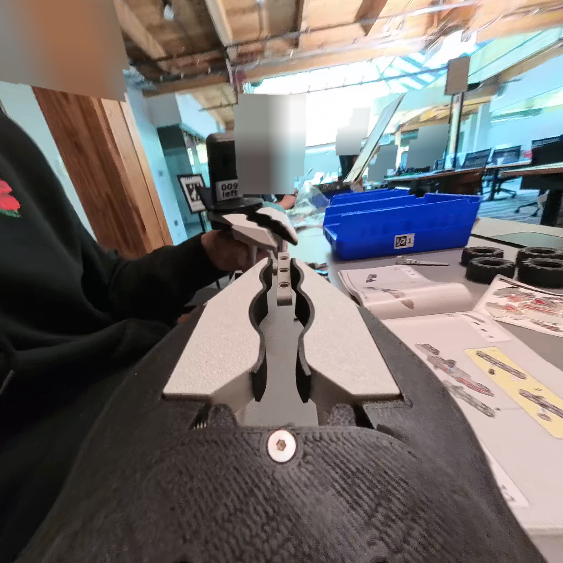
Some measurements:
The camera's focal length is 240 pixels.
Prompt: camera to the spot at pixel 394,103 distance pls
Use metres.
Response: I'd estimate 1.224 metres.

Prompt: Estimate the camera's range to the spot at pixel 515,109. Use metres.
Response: It's roughly 4.704 metres from the lens.

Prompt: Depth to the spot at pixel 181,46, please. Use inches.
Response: Roughly 152.5 inches.

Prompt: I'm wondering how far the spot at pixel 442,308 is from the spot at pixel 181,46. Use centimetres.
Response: That's roughly 560.1 centimetres.

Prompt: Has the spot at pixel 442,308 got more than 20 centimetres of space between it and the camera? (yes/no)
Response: Yes

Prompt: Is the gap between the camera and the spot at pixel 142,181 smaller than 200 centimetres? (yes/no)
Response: Yes

